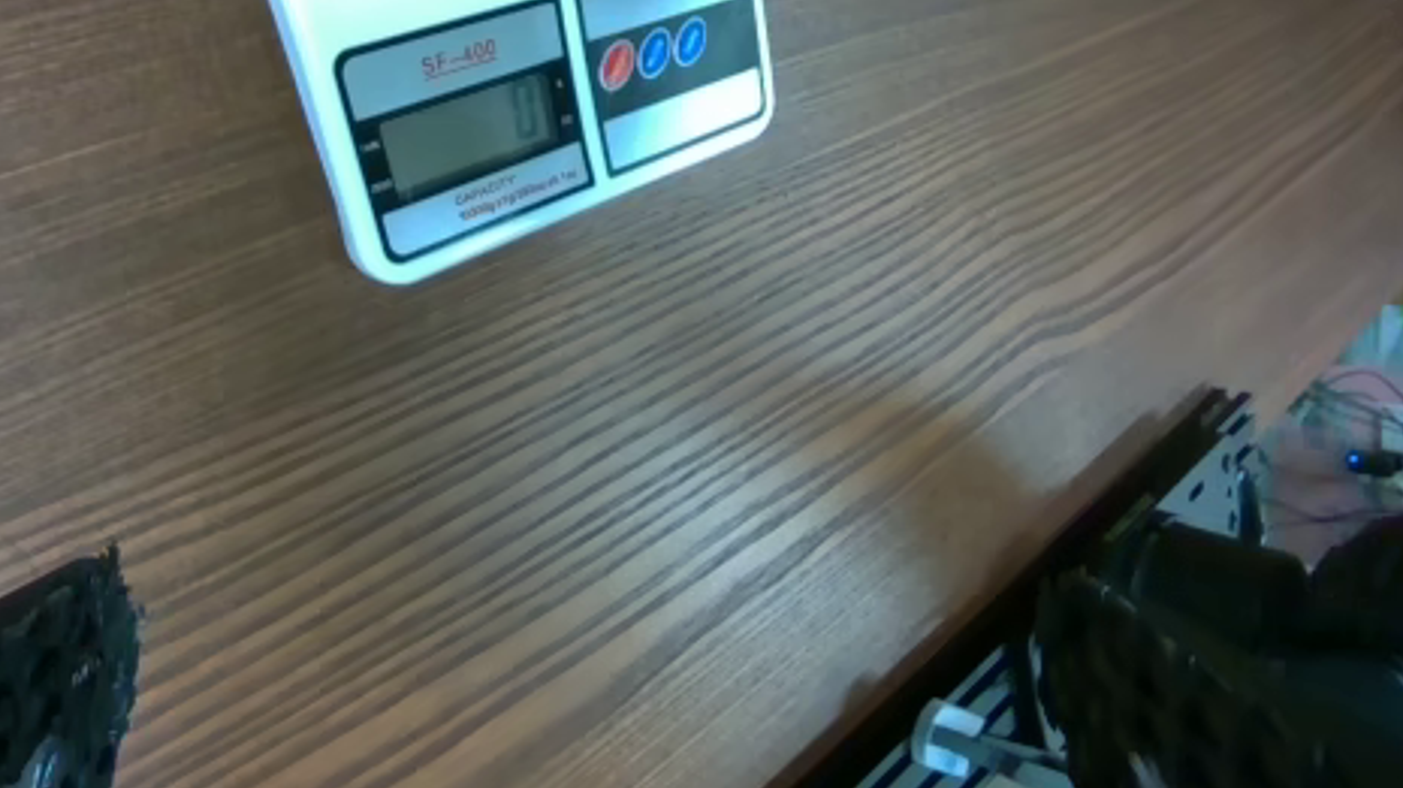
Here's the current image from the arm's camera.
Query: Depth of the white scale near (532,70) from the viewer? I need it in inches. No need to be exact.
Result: Roughly 10 inches from the viewpoint.
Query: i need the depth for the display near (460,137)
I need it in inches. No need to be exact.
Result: 10 inches or so.
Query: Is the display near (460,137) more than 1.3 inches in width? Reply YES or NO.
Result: NO.
